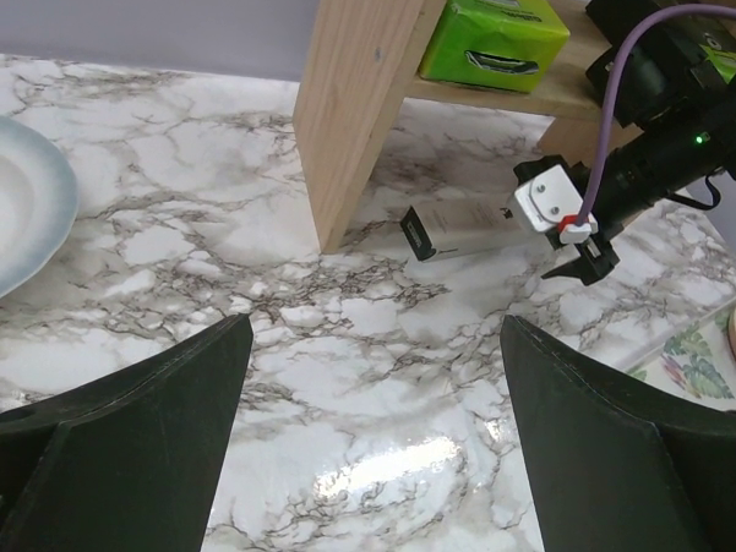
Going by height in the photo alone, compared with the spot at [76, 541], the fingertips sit higher.
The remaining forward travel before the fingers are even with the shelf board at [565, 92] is 0.29 m.
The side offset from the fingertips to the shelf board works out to 0.15 m to the right.
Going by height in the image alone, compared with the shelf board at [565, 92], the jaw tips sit lower.
